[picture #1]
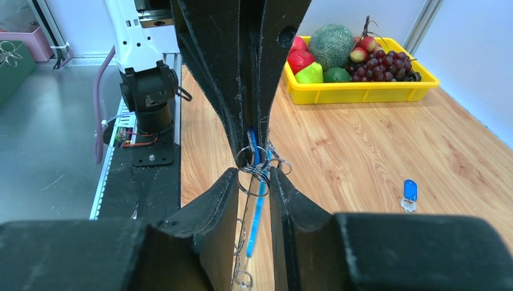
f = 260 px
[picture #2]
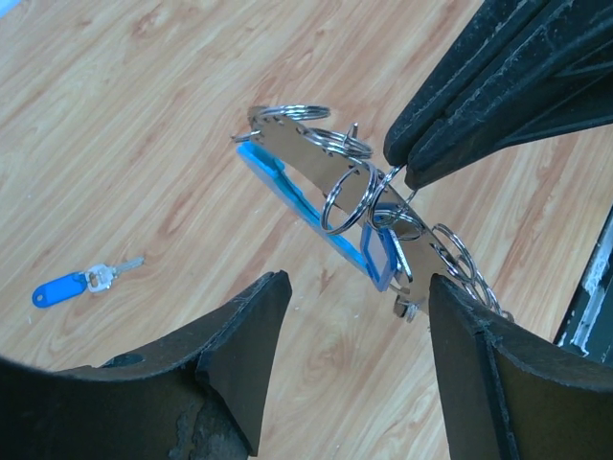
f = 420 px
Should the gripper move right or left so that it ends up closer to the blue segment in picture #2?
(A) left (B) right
A
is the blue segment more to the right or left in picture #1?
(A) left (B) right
B
